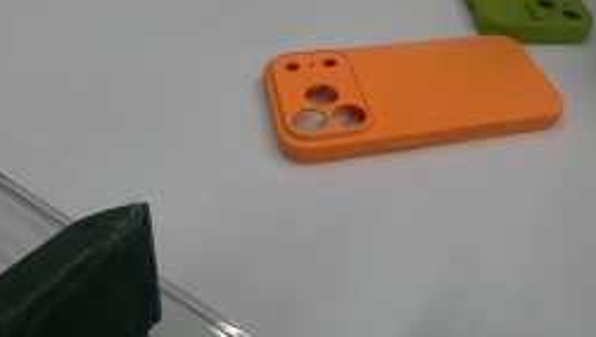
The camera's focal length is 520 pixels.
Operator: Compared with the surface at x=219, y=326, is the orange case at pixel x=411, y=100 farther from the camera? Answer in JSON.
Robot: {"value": true}
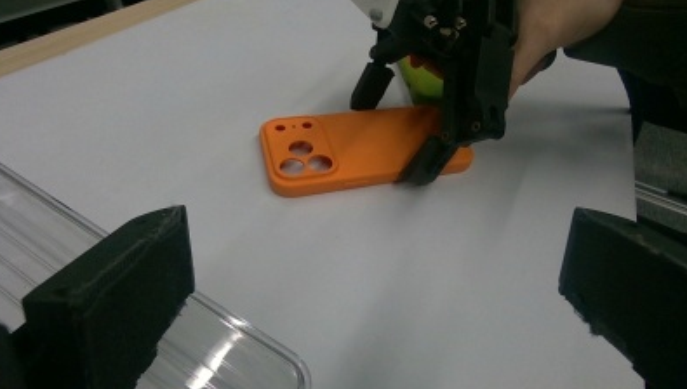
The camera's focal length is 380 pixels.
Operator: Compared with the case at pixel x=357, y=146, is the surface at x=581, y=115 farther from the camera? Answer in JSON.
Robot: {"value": true}
